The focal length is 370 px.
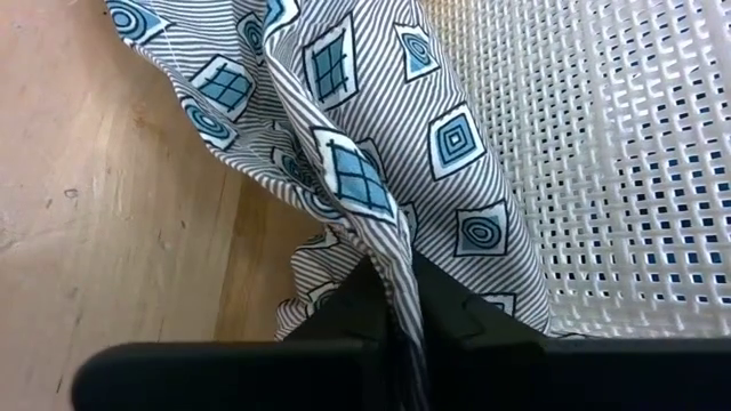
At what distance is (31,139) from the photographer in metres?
0.105

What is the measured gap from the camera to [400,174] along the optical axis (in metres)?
0.104

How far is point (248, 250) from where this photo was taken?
142 millimetres

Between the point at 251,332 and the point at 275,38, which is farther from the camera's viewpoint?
the point at 251,332

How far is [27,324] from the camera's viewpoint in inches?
3.88

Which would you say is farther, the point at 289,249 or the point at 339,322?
the point at 289,249

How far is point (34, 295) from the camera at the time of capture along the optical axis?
0.330ft

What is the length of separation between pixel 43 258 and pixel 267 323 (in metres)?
0.072

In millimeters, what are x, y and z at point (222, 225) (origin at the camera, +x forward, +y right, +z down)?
(139, -52, 8)

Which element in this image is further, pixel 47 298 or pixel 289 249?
pixel 289 249

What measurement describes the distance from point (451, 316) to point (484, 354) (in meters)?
0.014

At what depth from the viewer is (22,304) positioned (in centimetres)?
9.8

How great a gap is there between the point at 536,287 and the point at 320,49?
3.62 inches

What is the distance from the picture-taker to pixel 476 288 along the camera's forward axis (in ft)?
0.363

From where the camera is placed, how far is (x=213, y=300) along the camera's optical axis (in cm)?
13.2

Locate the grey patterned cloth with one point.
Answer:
[377,171]

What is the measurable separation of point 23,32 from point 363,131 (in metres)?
0.104

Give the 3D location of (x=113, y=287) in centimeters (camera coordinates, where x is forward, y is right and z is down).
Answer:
(11.3, -7.6, 2.5)
